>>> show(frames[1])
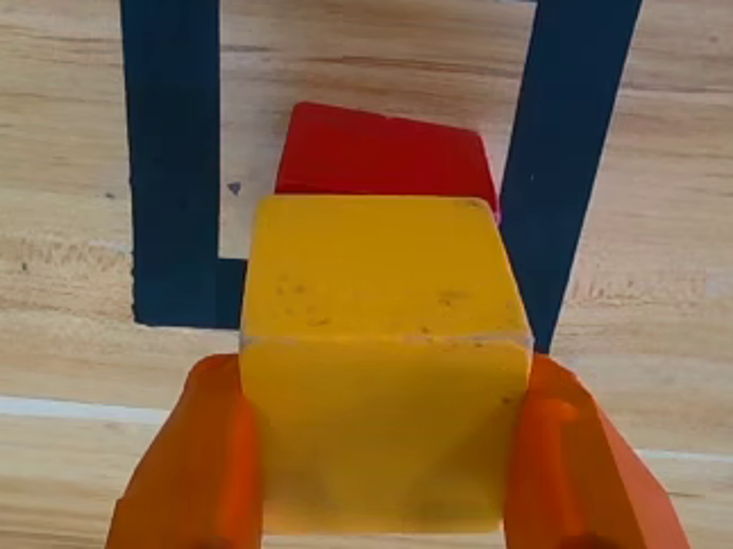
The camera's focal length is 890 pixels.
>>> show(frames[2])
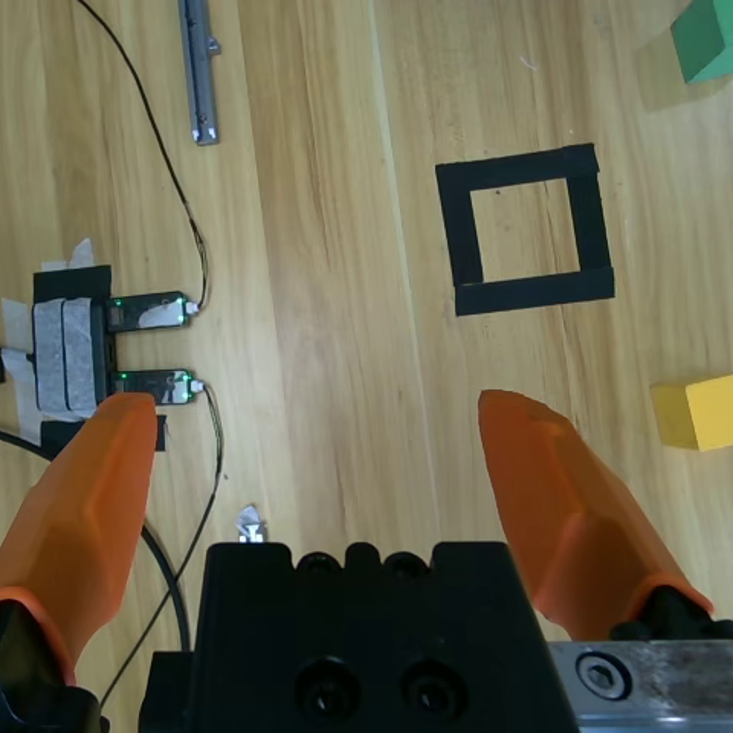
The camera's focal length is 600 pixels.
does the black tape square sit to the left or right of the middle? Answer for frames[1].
Left
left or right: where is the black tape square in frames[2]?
Right
